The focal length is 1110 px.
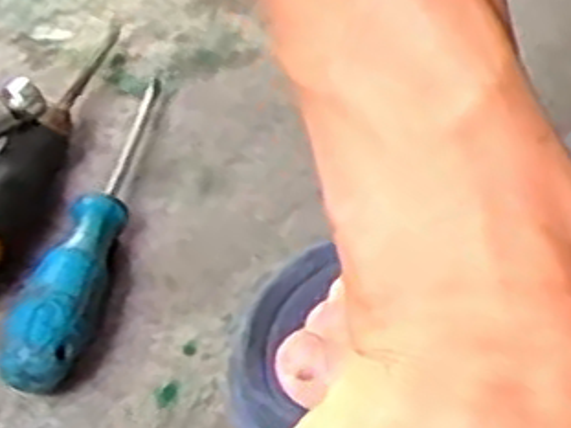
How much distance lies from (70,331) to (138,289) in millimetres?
49

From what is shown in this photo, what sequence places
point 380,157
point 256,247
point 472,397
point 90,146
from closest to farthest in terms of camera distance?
point 472,397, point 380,157, point 256,247, point 90,146

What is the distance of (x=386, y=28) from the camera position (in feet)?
0.799

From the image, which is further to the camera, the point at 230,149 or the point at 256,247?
the point at 230,149

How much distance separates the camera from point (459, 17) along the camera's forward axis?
0.240 m

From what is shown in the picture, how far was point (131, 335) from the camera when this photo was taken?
1.417 feet

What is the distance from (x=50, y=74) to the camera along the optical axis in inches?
22.25

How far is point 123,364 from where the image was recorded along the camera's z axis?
16.51 inches

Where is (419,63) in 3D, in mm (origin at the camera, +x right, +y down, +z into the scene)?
(29, -33, 241)

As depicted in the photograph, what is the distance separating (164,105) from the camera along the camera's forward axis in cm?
54.9

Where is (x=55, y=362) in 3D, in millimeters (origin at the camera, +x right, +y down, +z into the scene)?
(-80, 52, 398)

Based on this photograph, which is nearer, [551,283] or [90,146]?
[551,283]

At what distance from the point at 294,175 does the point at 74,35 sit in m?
0.171

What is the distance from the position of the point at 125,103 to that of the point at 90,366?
16.9 cm

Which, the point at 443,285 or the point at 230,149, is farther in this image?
the point at 230,149

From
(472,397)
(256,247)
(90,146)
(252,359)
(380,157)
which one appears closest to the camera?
(472,397)

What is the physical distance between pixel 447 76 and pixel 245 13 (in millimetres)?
381

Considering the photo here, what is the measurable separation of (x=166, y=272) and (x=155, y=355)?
0.045 metres

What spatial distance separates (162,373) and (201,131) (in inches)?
6.01

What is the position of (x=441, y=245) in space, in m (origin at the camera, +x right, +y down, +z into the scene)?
(0.033, 0.007, 0.235)

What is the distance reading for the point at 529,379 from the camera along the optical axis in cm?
22.5

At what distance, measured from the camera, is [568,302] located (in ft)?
0.751

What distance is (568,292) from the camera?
229 millimetres
